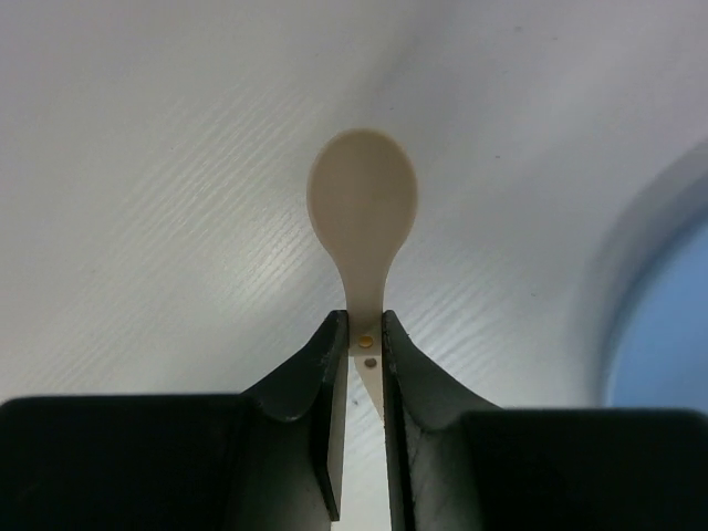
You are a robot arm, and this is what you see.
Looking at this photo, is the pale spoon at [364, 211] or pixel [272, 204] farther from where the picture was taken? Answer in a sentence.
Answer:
That would be pixel [272, 204].
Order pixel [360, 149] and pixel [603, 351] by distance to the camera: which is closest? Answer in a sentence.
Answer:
Pixel [360, 149] is nearer.
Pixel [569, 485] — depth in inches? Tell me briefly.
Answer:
1.2in from the camera.
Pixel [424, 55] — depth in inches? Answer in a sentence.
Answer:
Pixel [424, 55] sits about 6.7in away.
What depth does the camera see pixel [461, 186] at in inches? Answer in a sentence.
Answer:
Its depth is about 7.2in.
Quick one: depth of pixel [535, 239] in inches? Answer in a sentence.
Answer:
That's 7.5in.
